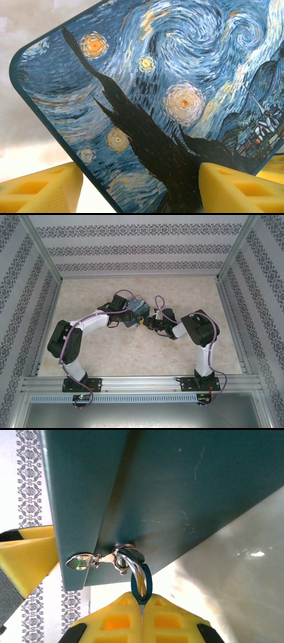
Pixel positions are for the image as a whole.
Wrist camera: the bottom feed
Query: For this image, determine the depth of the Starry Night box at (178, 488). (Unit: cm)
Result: about 5.6 cm
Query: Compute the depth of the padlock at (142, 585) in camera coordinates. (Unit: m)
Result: about 0.087 m
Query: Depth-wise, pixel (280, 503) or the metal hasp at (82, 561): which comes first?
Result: pixel (280, 503)
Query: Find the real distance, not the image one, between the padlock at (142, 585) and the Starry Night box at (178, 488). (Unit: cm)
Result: about 5.2 cm
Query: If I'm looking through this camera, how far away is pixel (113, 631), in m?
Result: about 0.059 m
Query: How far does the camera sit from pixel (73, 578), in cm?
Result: about 11.3 cm
